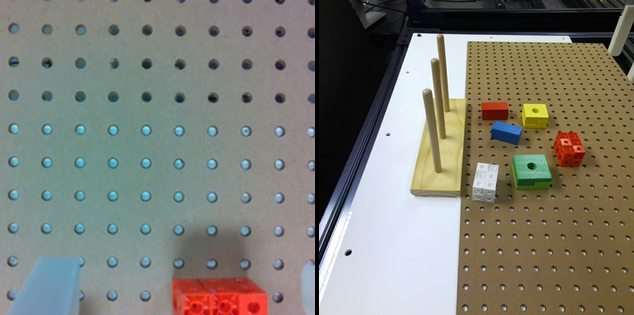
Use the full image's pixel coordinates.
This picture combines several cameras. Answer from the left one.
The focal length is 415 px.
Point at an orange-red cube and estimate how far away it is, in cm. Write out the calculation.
Pixel: (219, 305)
Endpoints: (174, 301), (268, 301)
Span in pixels = 268 - 174 = 94 px
Actual span ≈ 6.3 cm
Depth = focal length * actual span / span in pixels = 415 * 6.3 / 94 = 27.8 cm
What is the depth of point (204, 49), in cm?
31.9
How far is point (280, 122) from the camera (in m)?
0.320
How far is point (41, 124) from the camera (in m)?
0.319
